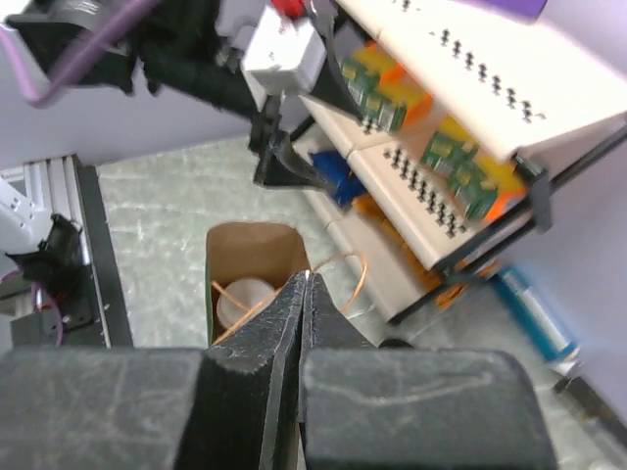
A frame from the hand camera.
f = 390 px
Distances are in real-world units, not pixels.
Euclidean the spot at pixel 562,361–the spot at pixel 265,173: 67.3 centimetres
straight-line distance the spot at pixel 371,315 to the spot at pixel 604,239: 40.4 centimetres
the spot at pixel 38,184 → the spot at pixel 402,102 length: 72.4 centimetres
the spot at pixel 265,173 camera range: 36.1 centimetres
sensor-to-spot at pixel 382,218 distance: 77.8 centimetres
